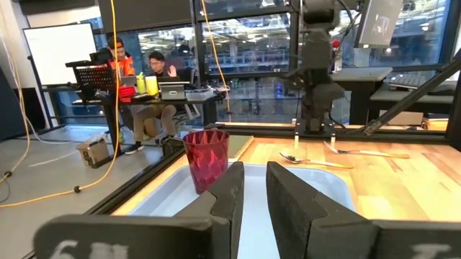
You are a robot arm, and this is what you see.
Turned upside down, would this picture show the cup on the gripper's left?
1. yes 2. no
2
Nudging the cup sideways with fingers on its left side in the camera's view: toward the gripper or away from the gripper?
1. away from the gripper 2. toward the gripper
2
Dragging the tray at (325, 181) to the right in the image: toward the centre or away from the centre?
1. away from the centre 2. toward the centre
1
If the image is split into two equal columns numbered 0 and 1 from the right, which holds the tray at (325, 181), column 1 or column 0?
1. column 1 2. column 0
2
